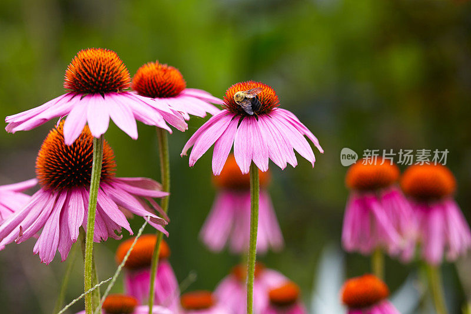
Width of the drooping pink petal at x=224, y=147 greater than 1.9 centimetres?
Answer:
no
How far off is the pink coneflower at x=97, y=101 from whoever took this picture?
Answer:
34.4 centimetres
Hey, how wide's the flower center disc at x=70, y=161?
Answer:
4.0 centimetres
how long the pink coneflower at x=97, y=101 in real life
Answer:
8.2 centimetres
